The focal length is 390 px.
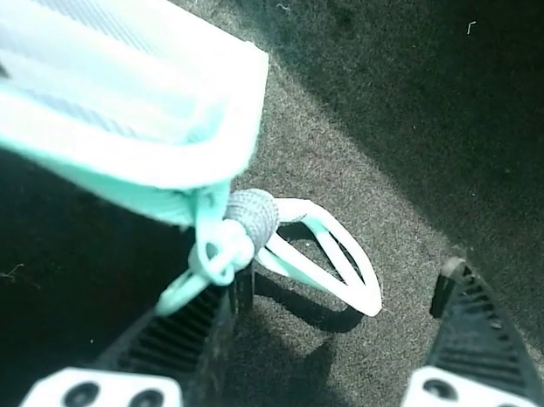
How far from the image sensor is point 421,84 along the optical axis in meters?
0.20

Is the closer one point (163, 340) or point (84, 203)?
point (163, 340)

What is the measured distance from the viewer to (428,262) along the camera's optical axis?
198 mm

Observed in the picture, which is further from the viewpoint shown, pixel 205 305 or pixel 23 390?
pixel 23 390

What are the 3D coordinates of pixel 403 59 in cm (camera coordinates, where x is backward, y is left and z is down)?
(-19.6, -6.6, -7.2)

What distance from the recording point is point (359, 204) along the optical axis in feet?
0.62

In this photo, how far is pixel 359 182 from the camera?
0.19 m

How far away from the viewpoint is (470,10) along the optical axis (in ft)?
0.68

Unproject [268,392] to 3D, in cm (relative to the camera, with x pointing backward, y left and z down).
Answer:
(-17.7, 0.2, 8.5)

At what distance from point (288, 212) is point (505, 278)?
0.13 meters

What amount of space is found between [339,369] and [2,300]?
5.68 inches

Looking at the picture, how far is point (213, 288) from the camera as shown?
0.11m

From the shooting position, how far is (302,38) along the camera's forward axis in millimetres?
182

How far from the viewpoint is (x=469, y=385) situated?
0.07 m

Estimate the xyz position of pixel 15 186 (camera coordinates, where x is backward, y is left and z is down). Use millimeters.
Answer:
(-153, 97, -6)

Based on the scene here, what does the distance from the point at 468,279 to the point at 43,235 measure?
15.2cm

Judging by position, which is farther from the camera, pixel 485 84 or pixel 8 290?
pixel 485 84

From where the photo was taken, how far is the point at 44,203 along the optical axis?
0.16 m

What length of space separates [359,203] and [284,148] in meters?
0.04

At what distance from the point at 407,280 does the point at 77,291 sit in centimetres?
14.9

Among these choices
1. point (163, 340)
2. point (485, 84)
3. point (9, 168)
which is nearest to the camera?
point (163, 340)

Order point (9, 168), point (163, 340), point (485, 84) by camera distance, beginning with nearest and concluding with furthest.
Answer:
point (163, 340) < point (9, 168) < point (485, 84)

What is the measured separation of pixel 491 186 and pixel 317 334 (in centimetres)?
12.2
